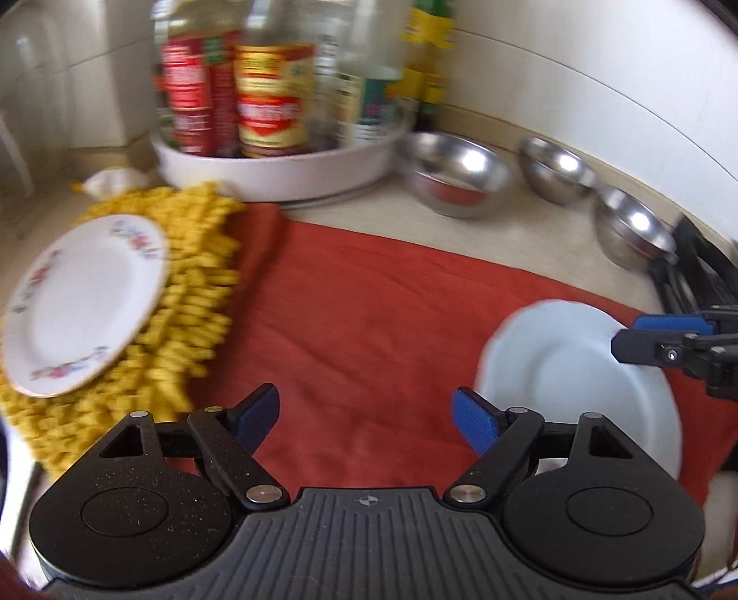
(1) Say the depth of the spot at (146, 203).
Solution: 0.263m, roughly.
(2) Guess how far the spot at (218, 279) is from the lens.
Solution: Roughly 0.225m.
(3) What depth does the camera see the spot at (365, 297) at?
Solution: 0.248m from the camera.
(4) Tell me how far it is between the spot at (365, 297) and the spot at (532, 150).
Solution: The distance is about 0.320m.
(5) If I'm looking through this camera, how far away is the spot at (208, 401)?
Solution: It's roughly 0.184m from the lens.
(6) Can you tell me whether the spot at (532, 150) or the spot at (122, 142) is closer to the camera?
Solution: The spot at (122, 142), it seems.
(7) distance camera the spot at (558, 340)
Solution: Looks like 0.230m.
